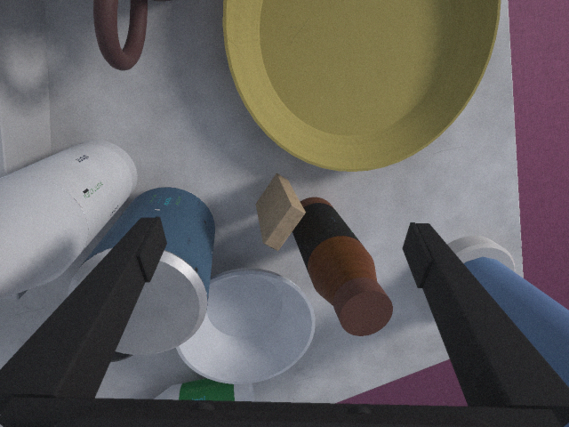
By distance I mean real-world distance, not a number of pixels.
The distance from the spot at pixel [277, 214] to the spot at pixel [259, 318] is 149mm.
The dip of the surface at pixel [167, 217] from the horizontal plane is 90 degrees.
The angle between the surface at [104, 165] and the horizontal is 90 degrees.
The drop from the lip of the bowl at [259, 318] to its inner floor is 34mm.
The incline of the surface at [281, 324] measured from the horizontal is 46 degrees.
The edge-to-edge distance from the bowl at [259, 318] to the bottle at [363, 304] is 25mm.
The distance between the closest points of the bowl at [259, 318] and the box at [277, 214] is 39mm.
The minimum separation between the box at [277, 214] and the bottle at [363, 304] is 19mm.
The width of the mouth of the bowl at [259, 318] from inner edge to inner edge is 117mm.
